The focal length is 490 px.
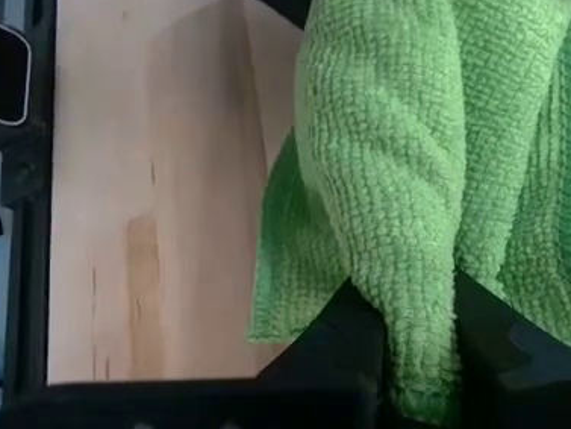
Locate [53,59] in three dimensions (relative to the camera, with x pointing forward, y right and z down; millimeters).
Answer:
(199, -88, -59)

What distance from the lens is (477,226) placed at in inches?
3.88

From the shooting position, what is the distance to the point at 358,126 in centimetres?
9.2

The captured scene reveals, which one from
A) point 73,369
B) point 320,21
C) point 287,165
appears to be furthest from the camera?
point 73,369

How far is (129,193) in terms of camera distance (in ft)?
0.53

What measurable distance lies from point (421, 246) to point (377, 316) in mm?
16

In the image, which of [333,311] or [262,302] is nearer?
[333,311]

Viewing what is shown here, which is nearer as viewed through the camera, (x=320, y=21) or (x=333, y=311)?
(x=333, y=311)

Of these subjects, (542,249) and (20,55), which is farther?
(20,55)

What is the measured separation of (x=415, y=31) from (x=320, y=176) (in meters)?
0.04

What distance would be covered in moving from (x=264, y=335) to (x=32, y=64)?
0.15 meters

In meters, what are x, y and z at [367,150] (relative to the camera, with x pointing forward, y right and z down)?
(0.091, 0.016, -0.012)

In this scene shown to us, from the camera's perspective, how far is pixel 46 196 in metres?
0.18

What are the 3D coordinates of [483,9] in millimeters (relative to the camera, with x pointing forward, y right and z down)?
(97, 42, -43)

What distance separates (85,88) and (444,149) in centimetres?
14.0

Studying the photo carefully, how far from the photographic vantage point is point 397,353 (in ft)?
0.25

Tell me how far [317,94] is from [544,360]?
2.46 inches

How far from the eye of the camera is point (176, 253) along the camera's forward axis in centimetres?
14.7

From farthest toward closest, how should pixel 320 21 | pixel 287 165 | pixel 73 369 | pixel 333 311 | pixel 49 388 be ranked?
pixel 73 369 → pixel 287 165 → pixel 320 21 → pixel 333 311 → pixel 49 388

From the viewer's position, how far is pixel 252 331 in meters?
0.12

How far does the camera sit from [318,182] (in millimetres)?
96

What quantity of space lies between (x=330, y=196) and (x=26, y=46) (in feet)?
0.54

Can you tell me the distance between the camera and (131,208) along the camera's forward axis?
0.525 ft
